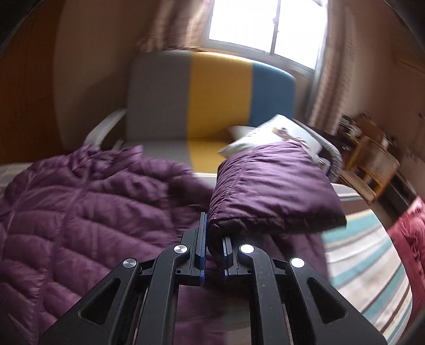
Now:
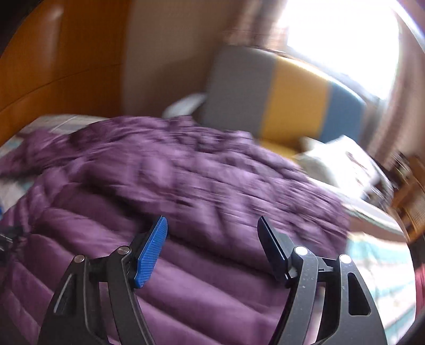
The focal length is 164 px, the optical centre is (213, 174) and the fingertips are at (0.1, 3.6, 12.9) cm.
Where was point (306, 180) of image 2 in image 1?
[197, 183]
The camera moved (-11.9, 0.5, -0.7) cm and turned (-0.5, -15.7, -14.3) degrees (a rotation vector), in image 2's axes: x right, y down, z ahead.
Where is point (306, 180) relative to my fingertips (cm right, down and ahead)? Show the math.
In image 1: (197, 183)
Lens distortion: too large to triangulate
Depth: about 25.0 cm
Right of the camera: about 16.0 cm
Down from the camera: about 0.9 cm
From the fingertips = (right, down, depth) - fingertips = (16.0, 0.9, 25.0) - (0.1, 3.6, 12.9) = (15.9, -2.7, 12.1) cm
Between the fingers? no
